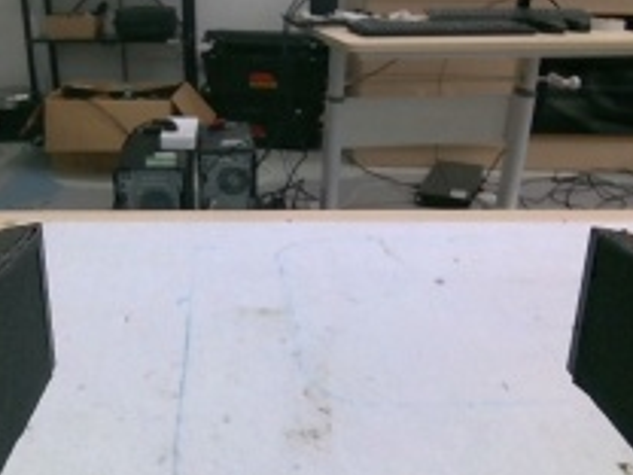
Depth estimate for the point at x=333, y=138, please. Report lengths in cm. Close to 195.1 centimeters.
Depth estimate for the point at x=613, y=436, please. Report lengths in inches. 11.0 inches or so.
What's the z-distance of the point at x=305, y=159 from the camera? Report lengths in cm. Around 293.2 centimeters.
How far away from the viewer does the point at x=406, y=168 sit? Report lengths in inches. 111.4 inches, roughly.
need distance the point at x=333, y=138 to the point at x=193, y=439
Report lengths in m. Somewhere around 1.731 meters.
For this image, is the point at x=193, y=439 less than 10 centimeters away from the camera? No
